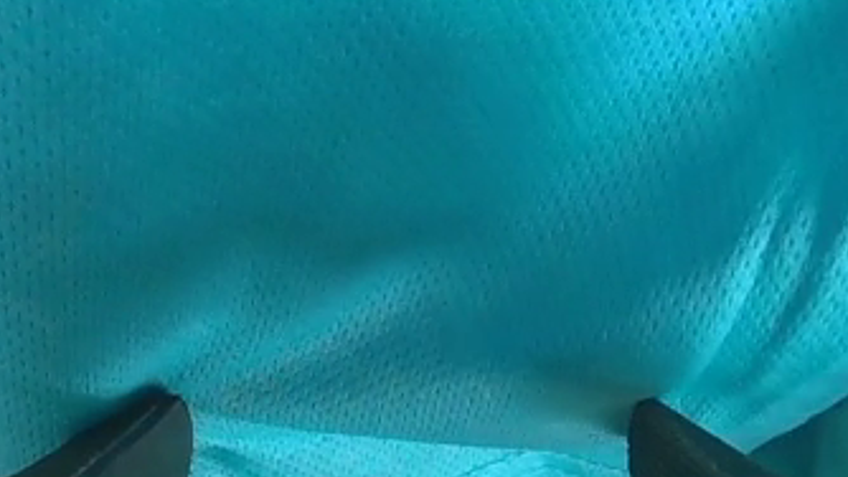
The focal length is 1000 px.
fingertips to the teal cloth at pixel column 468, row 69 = 6.4 cm
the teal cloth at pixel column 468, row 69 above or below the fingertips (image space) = above
